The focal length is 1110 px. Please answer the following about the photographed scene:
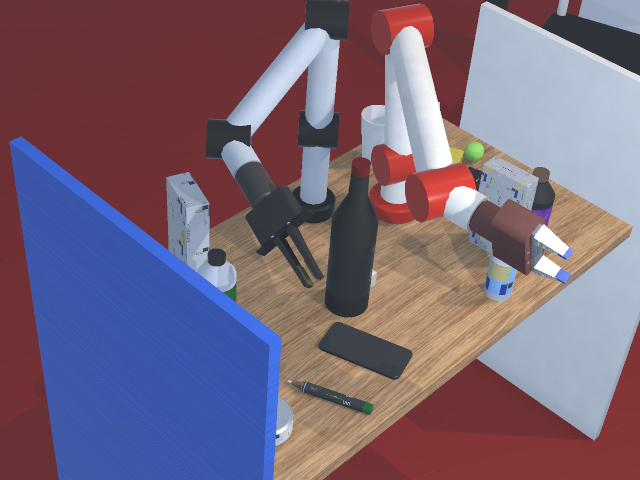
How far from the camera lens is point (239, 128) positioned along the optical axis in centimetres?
179.0

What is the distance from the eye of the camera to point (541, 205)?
1.994m

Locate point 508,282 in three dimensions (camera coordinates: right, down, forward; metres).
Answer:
(0.327, 0.074, 1.920)

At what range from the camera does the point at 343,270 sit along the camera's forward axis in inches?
71.86

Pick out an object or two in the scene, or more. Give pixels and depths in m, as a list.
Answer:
- marker (334, 396): 1.735 m
- bottle (352, 247): 1.790 m

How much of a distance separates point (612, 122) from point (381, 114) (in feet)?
1.570

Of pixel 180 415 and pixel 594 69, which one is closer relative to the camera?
pixel 180 415

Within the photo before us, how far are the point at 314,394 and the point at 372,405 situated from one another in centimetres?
9.4

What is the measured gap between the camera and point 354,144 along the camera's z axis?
3.599 m

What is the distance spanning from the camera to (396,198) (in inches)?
81.58

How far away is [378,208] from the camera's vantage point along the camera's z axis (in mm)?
2078

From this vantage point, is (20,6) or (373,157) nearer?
(373,157)

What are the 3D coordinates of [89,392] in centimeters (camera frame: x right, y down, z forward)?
(-37.6, 24.9, 180.9)

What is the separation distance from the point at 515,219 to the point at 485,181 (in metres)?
0.378

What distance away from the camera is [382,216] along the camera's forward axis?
2082 mm

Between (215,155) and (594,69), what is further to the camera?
(594,69)

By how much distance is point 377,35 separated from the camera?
1.926 meters

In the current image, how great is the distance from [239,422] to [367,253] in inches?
17.42
